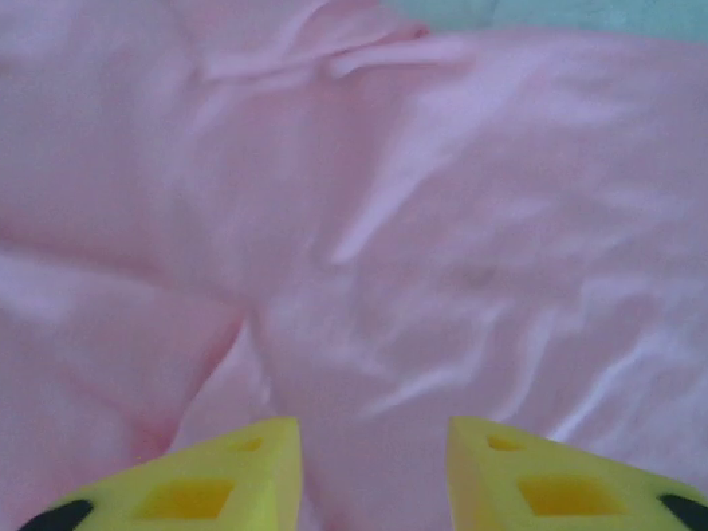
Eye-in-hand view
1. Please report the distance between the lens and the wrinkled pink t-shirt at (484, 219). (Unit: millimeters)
206
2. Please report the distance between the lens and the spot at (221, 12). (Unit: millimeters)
191
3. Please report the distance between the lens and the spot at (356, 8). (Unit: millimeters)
199
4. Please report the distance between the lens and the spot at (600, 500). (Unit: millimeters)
67
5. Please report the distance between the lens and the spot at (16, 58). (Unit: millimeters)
180
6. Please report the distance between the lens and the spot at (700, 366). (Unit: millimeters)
220
